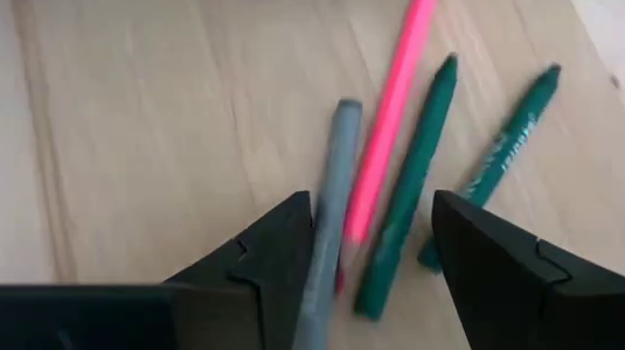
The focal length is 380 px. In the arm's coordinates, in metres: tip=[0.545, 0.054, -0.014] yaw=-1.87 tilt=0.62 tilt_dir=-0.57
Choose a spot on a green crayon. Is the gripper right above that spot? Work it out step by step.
Green crayon: pixel (408, 204)
Where the gripper would land: (370, 207)
Error right in the picture ≈ 0.007 m
Error up in the picture ≈ 0.000 m
Picture right, in the arm's axes = (cos(yaw), sin(yaw)) = (cos(-1.87), sin(-1.87)) = (-0.295, -0.956)
Picture up, in the arm's axes = (-sin(yaw), cos(yaw)) = (0.956, -0.295)
Move = error right × picture right + error up × picture up = 0.007 × (-0.295, -0.956) + 0.000 × (0.956, -0.295) = (-0.002, -0.007) m
Target = tip + move = (0.545, 0.054) + (-0.002, -0.007) = (0.543, 0.047) m
Distance to move = √((-0.002)² + (-0.007)²) = 0.007 m
Lined up (within 0.02 m)? 0.007 < 0.02, so yes
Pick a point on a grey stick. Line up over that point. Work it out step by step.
Grey stick: pixel (330, 204)
Where the gripper would land: (370, 207)
Error right in the picture ≈ -0.014 m
Error up in the picture ≈ 0.000 m
Picture right, in the arm's axes = (cos(yaw), sin(yaw)) = (cos(-1.87), sin(-1.87)) = (-0.295, -0.956)
Picture up, in the arm's axes = (-sin(yaw), cos(yaw)) = (0.956, -0.295)
Move = error right × picture right + error up × picture up = -0.014 × (-0.295, -0.956) + 0.000 × (0.956, -0.295) = (0.004, 0.013) m
Target = tip + move = (0.545, 0.054) + (0.004, 0.013) = (0.549, 0.067) m
Distance to move = √(0.004² + 0.013²) = 0.014 m
Lined up before the move (within 0.02 m)? 0.014 < 0.02, so yes
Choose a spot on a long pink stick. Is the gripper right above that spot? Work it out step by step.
Long pink stick: pixel (396, 83)
Where the gripper would land: (370, 207)
Error right in the picture ≈ 0.005 m
Error up in the picture ≈ 0.034 m
Picture right, in the arm's axes = (cos(yaw), sin(yaw)) = (cos(-1.87), sin(-1.87)) = (-0.295, -0.956)
Picture up, in the arm's axes = (-sin(yaw), cos(yaw)) = (0.956, -0.295)
Move = error right × picture right + error up × picture up = 0.005 × (-0.295, -0.956) + 0.034 × (0.956, -0.295) = (0.031, -0.015) m
Target = tip + move = (0.545, 0.054) + (0.031, -0.015) = (0.576, 0.039) m
Distance to move = √(0.031² + (-0.015)²) = 0.034 m
Lined up (within 0.02 m)? 0.034 ≥ 0.02, so no
